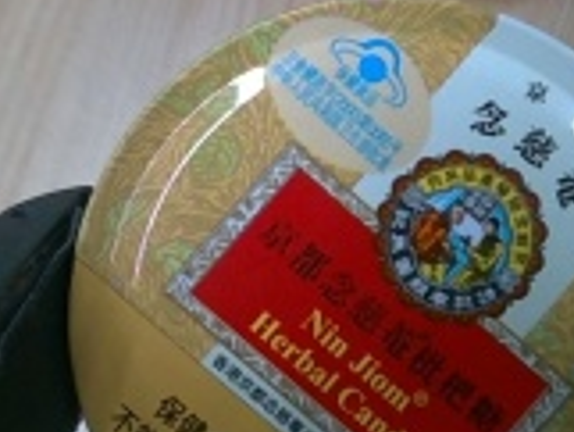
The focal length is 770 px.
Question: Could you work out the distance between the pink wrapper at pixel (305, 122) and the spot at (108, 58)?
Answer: not in this picture

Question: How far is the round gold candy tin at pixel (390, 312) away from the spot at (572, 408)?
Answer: 2.1 cm

